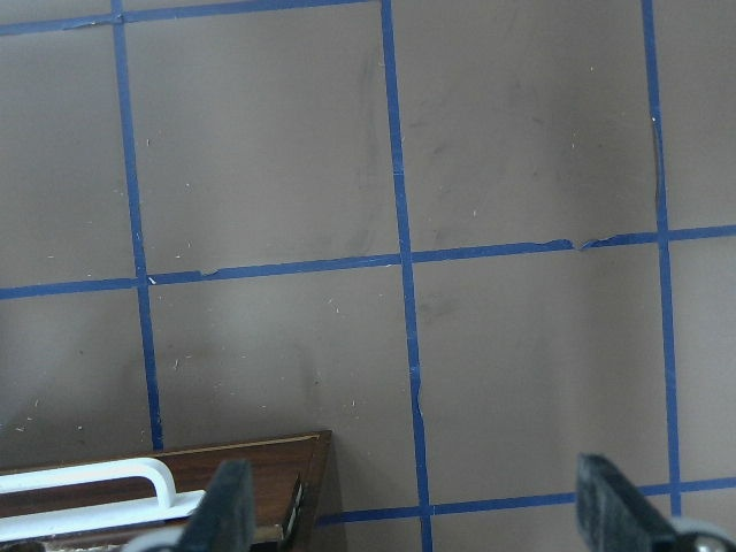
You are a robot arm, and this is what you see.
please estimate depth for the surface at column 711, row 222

Estimated at 19.4 in.

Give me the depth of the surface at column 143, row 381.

About 19.6 in from the camera.

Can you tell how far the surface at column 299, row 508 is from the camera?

Its depth is about 13.7 in.

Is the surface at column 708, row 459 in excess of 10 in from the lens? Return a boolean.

True

